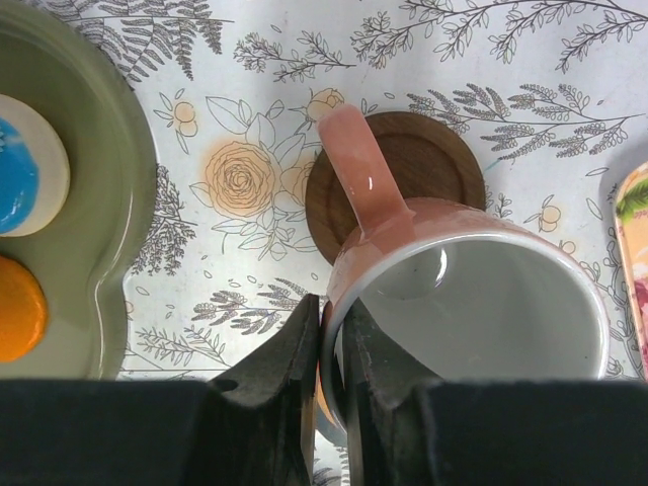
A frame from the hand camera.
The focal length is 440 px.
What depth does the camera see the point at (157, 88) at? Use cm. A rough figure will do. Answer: ~22 cm.
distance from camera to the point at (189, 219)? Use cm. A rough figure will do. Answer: ~24 cm.
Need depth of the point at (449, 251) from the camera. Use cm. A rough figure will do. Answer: ~21 cm.
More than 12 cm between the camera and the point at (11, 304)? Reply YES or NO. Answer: YES.
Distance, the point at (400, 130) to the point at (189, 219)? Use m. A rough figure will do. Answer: ~0.12 m.
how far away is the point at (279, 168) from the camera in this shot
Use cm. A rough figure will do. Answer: ~23 cm.
